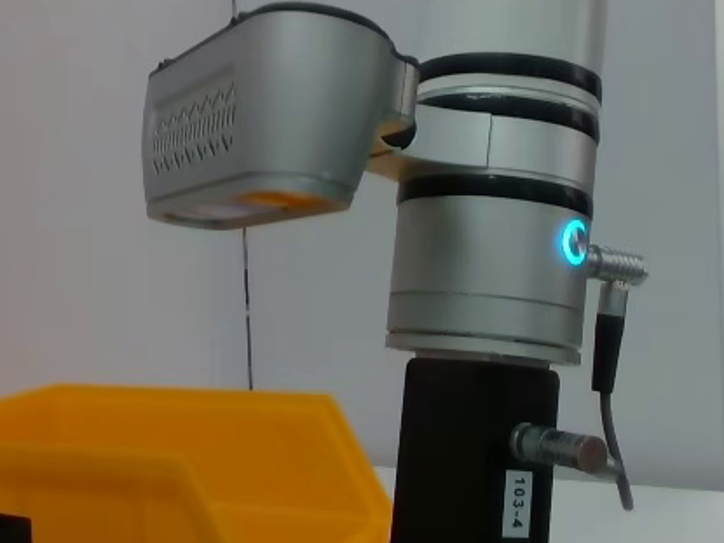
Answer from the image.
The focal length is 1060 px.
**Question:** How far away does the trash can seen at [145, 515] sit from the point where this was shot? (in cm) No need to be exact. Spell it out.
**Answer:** forty-four centimetres

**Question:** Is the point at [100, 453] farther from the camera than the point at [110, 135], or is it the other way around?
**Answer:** the point at [110, 135]

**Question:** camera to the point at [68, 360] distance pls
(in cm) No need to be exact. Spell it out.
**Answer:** seventy-three centimetres

